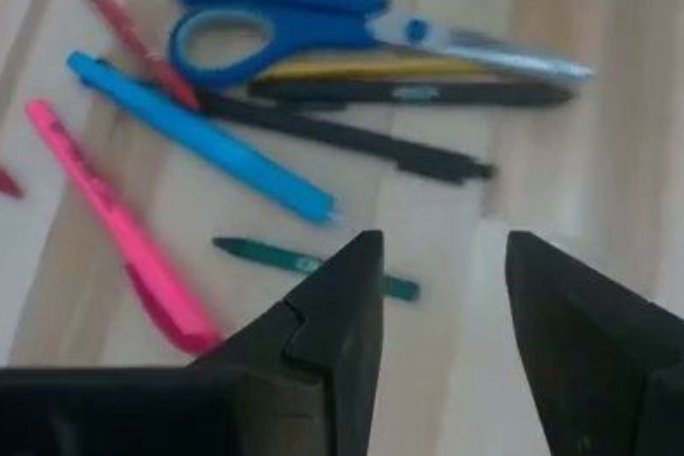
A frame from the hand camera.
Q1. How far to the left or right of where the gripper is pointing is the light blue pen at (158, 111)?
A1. left 108 mm

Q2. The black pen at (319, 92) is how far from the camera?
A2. 246 mm

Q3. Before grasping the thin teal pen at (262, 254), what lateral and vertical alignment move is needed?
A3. left 65 mm / down 64 mm

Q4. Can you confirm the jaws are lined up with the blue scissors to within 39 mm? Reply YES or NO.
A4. NO

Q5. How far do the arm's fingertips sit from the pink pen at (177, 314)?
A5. 153 mm

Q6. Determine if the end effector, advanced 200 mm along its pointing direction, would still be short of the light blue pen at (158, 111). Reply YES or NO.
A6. NO

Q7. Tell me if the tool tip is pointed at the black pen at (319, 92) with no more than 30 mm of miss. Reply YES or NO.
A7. NO

